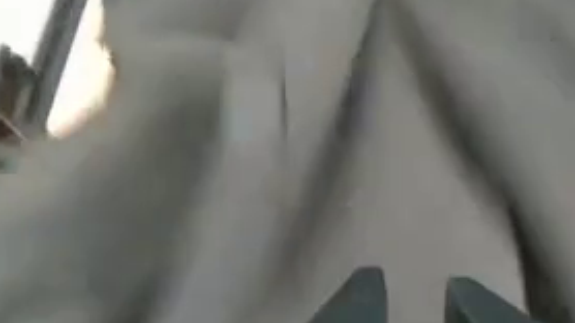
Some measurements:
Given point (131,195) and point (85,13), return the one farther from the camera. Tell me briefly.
Point (85,13) is the more distant one.
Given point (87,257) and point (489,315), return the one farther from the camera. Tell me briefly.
Point (87,257) is the more distant one.
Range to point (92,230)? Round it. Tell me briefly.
I'd estimate 7 in.
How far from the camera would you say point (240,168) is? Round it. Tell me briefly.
That's 6 in.
